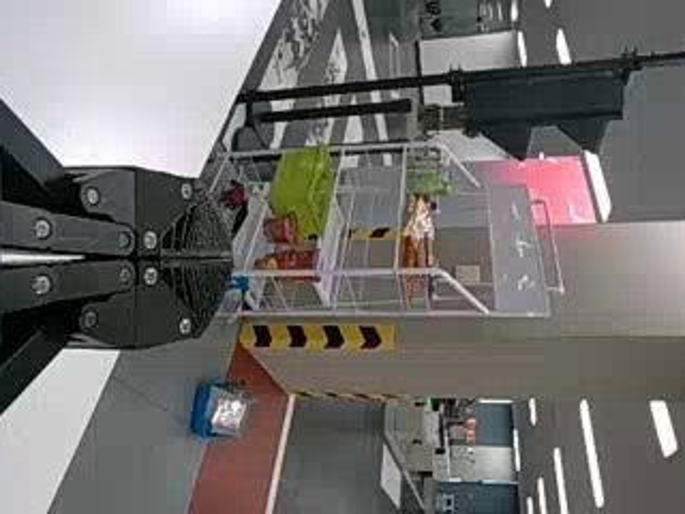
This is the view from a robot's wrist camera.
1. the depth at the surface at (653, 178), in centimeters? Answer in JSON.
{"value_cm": 360.2}
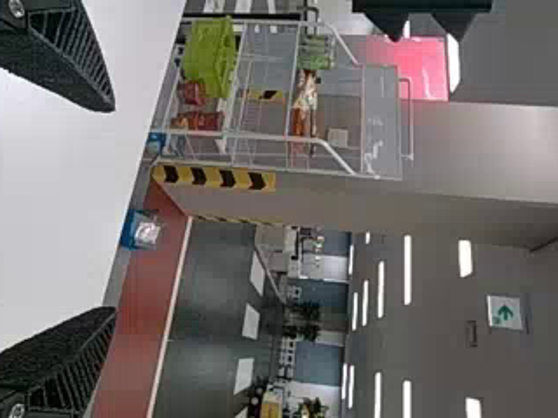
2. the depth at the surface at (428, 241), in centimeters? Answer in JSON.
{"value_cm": 571.1}
